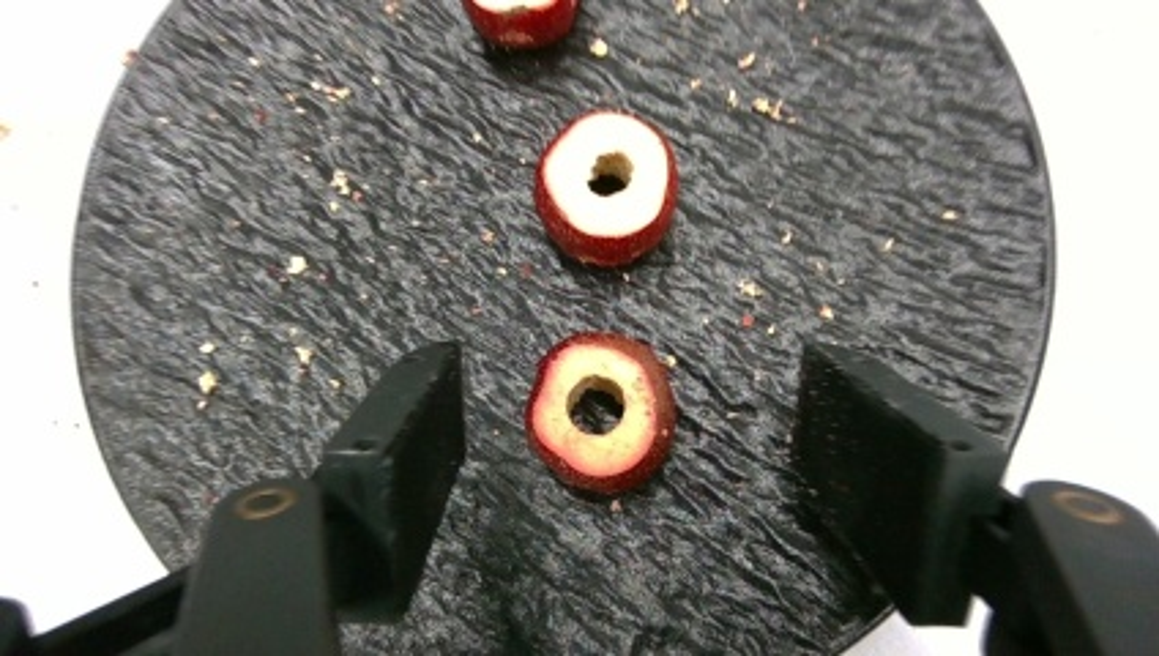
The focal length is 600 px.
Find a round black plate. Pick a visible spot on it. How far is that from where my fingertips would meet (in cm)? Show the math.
Where the fingertips would meet: at (624, 361), depth: about 11.2 cm
Round black plate: at (859, 239), depth: about 12.8 cm
Forward = object depth - fingertip depth = 12.8 - 11.2 = 1.6 cm
Right of the fingertips: about 5.2 cm
Down from the fingertips: about -2.6 cm
Straight-line distance = sqrt(forward^2 + right^2 + down^2) = sqrt(1.6^2 + 5.2^2 + (-2.6)^2) = 6.0 cm
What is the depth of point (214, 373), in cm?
13.4
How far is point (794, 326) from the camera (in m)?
0.128
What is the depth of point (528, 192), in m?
0.142
